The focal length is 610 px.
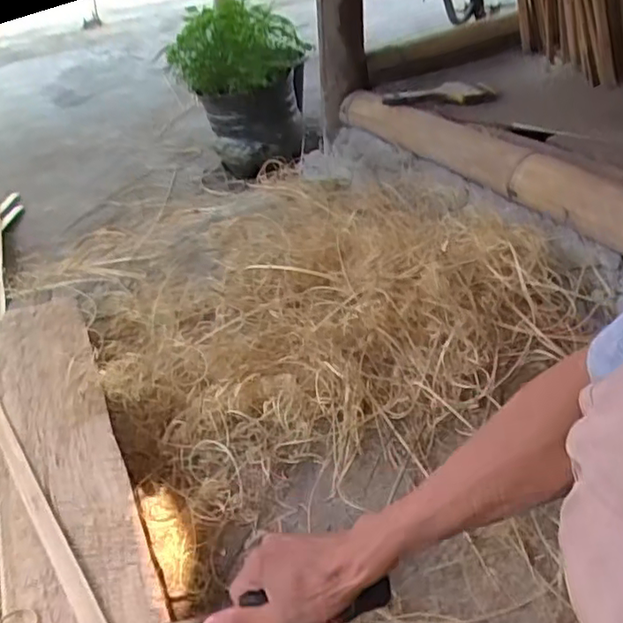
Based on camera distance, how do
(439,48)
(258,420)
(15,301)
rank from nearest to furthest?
(258,420) < (15,301) < (439,48)

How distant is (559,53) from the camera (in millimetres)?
1276

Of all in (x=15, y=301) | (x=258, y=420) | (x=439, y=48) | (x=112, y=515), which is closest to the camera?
(x=112, y=515)

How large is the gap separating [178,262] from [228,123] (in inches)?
17.46

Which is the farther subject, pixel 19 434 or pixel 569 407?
pixel 19 434

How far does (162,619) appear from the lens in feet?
1.71

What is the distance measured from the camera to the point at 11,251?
132.3cm

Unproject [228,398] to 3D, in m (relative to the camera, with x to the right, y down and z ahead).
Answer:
(-0.107, 0.112, 0.788)

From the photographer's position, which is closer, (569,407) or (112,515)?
(569,407)

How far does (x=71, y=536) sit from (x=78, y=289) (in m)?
0.55

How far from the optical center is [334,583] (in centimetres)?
46.7

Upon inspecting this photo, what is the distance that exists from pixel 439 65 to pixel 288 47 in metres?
0.38

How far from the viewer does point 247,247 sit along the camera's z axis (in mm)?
960

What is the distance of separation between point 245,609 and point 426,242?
1.854 feet

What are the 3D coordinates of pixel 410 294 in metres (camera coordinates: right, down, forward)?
(0.136, -0.024, 0.835)

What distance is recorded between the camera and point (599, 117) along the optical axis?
3.609ft

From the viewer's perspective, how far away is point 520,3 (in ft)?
4.47

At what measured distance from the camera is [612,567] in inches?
6.92

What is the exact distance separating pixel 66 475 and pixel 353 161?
0.84m

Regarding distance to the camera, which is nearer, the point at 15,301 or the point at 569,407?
the point at 569,407

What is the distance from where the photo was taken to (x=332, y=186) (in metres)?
1.28

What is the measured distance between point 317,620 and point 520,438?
0.21m

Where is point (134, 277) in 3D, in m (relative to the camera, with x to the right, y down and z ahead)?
(-0.314, -0.060, 1.080)
